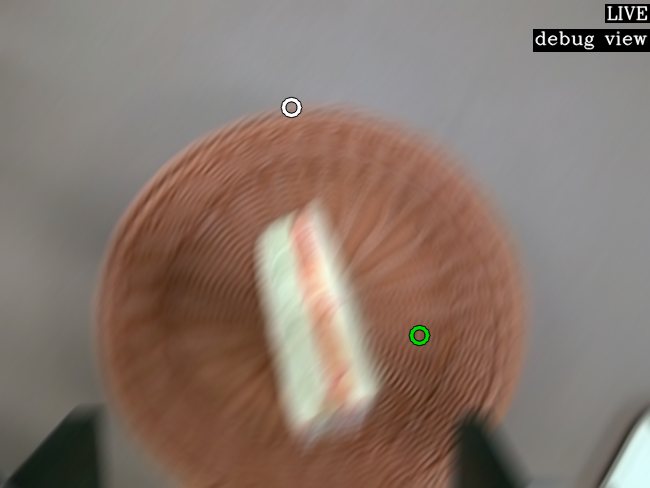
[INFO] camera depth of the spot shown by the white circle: 44.4 cm
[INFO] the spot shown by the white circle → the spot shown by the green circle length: 19.4 cm
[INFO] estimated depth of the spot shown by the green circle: 44.5 cm
